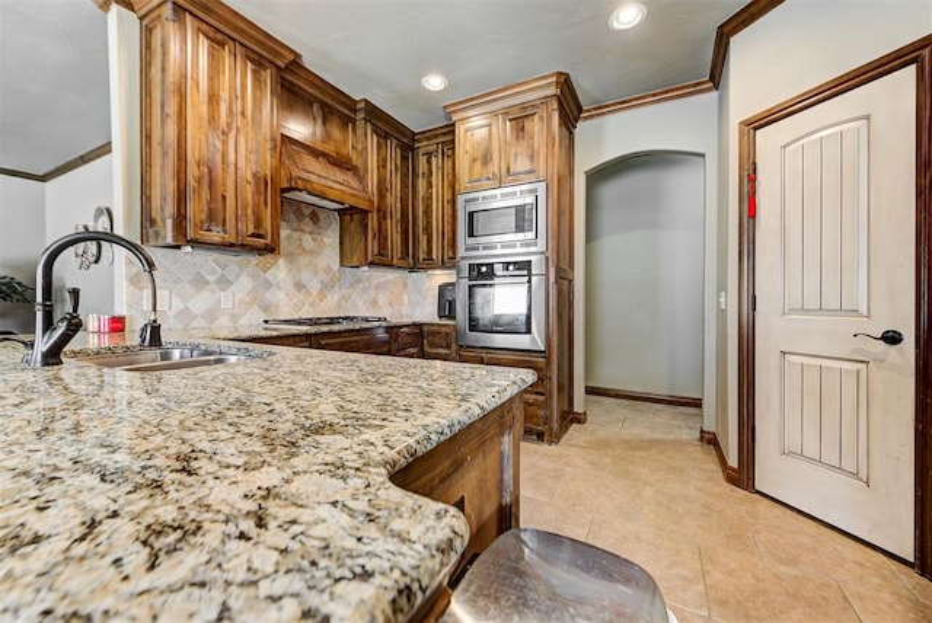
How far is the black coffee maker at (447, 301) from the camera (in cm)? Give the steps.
Opposite edges: (447, 282), (446, 319)
Physical size ~ 36.6 cm
Size in pixels = sqrt((447 - 446)**2 + (319 - 282)**2) = 37 px
Focal length ~ 400 px
Depth = focal length * physical size / size in pixels = 400 * 36.6 / 37 = 395.7 cm
